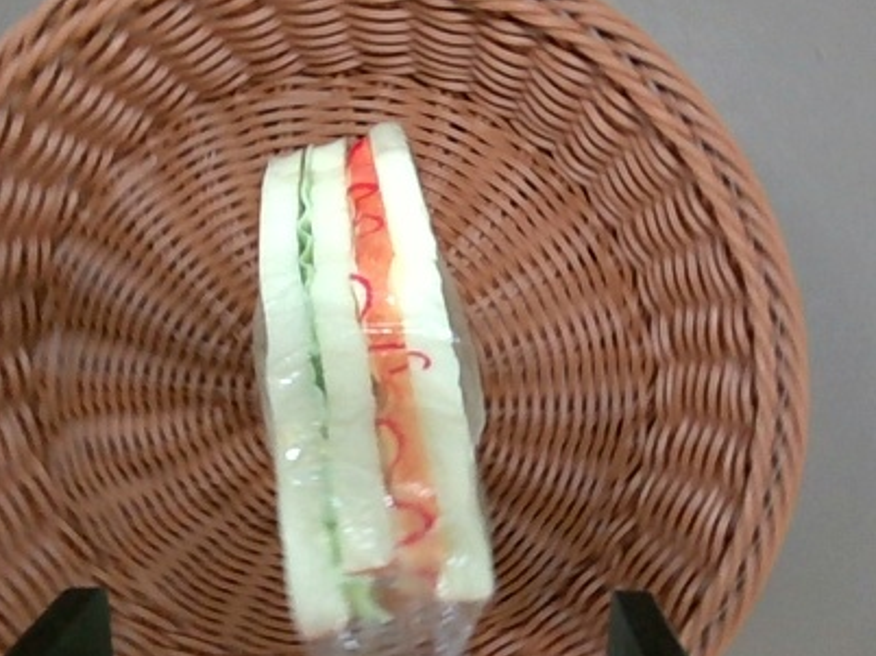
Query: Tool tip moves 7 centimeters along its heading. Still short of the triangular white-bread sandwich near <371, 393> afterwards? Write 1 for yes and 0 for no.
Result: 0
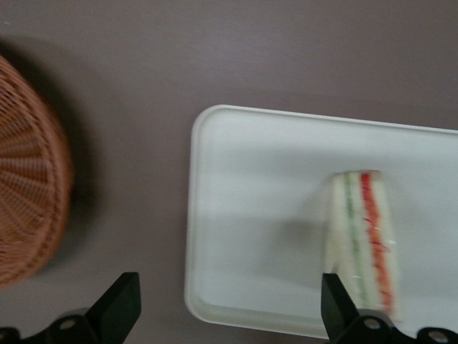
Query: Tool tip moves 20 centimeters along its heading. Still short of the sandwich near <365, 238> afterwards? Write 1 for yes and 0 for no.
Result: 0
